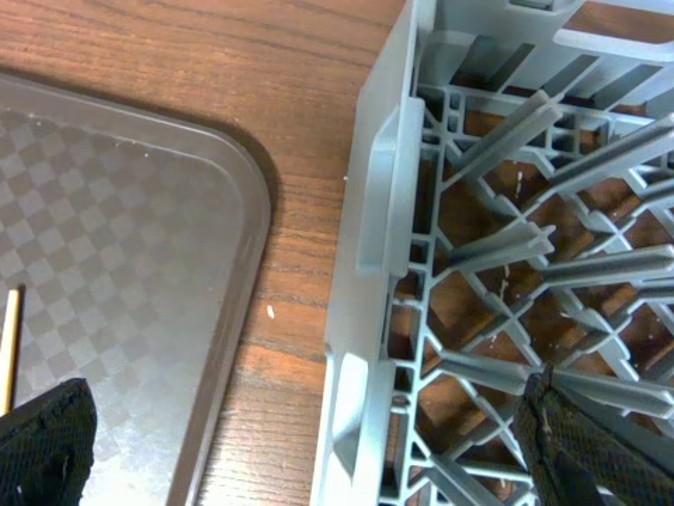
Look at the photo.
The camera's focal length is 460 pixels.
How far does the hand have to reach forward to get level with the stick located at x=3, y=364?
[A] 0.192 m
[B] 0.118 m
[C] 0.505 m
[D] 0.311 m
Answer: B
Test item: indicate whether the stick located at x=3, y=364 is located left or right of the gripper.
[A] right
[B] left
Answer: B
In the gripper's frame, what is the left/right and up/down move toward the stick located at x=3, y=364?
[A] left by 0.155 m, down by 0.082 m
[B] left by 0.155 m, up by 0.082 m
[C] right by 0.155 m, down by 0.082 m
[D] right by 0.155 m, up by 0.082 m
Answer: A
